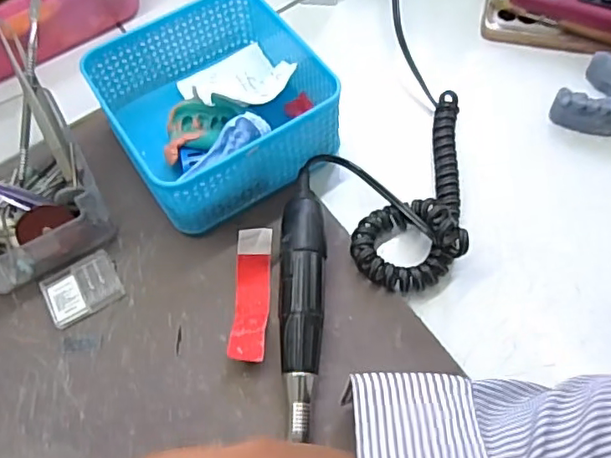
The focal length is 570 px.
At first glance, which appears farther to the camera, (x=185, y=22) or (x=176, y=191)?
(x=185, y=22)

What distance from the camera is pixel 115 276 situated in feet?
1.17

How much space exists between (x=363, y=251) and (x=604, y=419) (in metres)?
0.15

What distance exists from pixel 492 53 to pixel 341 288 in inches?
8.88

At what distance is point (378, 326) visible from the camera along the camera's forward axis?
1.102 feet

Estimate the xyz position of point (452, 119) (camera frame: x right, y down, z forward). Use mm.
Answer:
(101, -75, 390)

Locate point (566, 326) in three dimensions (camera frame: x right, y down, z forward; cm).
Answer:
(15.3, 5.7, 33.2)

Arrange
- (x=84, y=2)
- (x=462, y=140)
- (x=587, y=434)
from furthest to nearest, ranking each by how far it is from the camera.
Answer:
(x=84, y=2), (x=462, y=140), (x=587, y=434)

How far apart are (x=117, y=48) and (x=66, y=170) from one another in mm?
89

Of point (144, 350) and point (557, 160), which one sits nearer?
point (144, 350)

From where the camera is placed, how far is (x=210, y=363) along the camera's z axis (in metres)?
0.33

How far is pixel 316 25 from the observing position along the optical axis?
46.0cm

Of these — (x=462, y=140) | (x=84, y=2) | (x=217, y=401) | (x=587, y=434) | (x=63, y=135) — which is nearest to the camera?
(x=587, y=434)

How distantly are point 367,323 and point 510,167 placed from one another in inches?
5.95

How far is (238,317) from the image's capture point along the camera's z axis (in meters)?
0.34

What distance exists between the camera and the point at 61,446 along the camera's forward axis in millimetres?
312

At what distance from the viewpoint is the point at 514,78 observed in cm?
41.9

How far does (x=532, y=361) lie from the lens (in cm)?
32.5

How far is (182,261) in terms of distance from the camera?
36.2 cm

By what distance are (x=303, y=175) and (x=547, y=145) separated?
0.17 metres

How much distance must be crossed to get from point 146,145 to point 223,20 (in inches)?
4.19

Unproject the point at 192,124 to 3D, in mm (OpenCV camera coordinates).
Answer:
(-76, -71, 384)

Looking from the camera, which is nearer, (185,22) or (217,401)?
(217,401)
